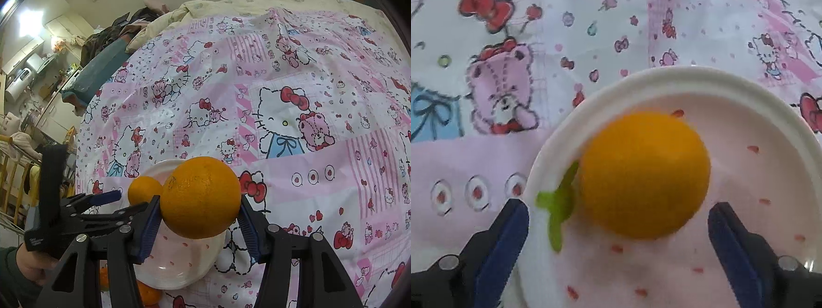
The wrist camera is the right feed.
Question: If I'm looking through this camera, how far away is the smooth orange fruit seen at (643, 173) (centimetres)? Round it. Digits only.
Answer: 12

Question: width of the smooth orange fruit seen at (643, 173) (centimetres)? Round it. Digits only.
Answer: 6

